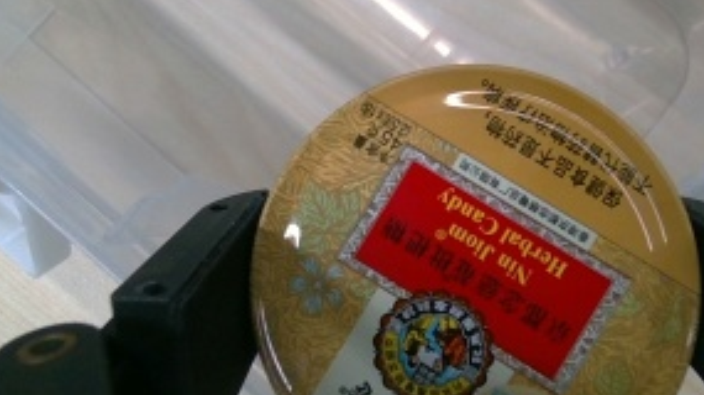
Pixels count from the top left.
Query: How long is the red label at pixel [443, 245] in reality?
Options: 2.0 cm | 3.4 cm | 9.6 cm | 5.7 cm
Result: 3.4 cm
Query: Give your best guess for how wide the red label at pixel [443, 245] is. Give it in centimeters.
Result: 1.3 cm
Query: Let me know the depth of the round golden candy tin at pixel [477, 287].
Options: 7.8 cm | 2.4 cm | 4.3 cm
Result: 7.8 cm
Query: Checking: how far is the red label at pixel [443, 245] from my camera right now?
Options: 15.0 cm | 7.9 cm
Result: 7.9 cm
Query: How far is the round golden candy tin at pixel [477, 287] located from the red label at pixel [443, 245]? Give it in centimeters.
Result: 0.8 cm
